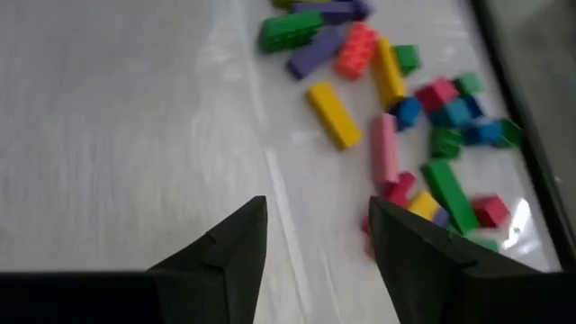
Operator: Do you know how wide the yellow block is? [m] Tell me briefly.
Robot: Maybe 0.028 m.
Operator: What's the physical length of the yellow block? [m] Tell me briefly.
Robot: I'd say 0.075 m.
